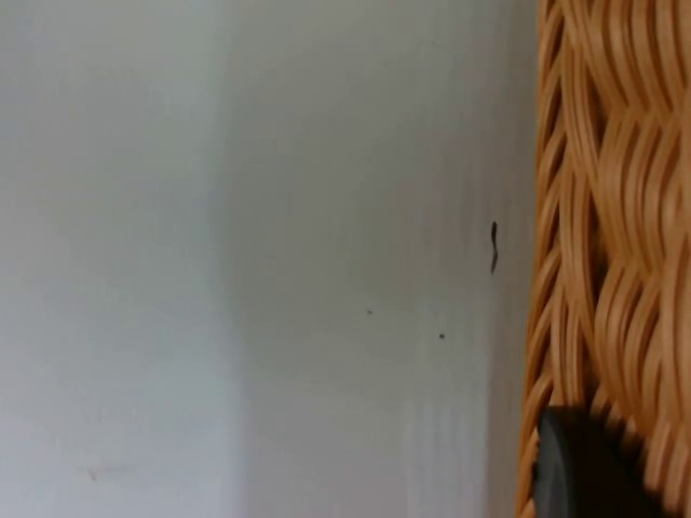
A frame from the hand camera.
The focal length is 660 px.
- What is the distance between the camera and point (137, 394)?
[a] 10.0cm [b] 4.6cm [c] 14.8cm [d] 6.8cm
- [c]
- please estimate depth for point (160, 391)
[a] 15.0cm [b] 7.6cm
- [a]
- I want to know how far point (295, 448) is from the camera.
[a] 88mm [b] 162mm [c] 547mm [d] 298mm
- [b]
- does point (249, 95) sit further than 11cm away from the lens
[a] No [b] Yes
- [b]
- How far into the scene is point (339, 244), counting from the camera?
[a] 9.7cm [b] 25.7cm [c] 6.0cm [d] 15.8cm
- [d]
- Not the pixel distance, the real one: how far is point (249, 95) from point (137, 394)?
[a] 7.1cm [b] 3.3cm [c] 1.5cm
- [a]
